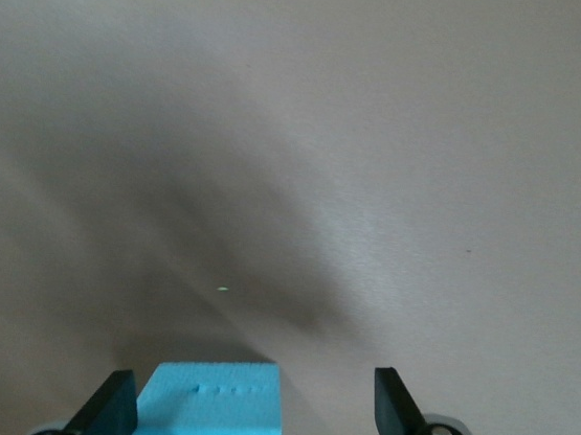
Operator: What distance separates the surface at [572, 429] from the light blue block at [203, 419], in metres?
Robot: 0.192 m.
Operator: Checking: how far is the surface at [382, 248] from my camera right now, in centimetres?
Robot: 19.8 cm.
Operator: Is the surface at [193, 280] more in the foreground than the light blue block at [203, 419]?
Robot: No.
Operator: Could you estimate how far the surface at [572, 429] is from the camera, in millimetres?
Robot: 208 mm.
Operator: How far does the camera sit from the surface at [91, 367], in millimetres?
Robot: 191 mm.
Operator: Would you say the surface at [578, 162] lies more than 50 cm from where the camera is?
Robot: No.
